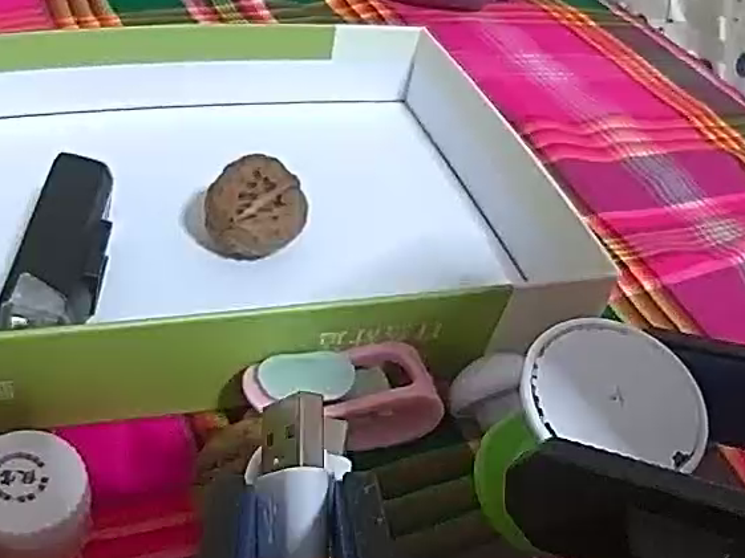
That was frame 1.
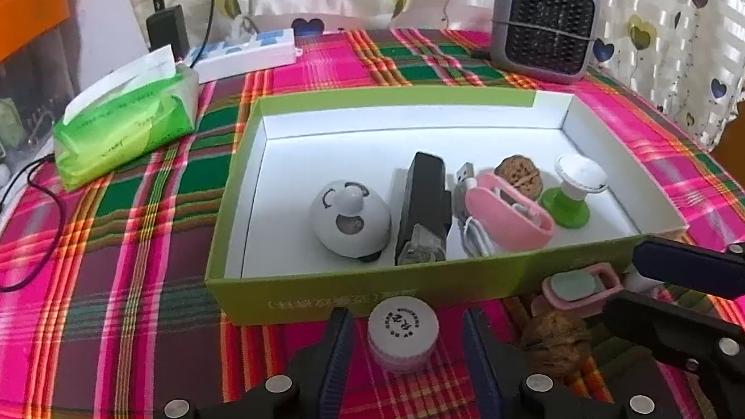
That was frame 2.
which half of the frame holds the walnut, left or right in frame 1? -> Left
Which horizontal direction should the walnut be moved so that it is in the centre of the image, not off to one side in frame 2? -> Left
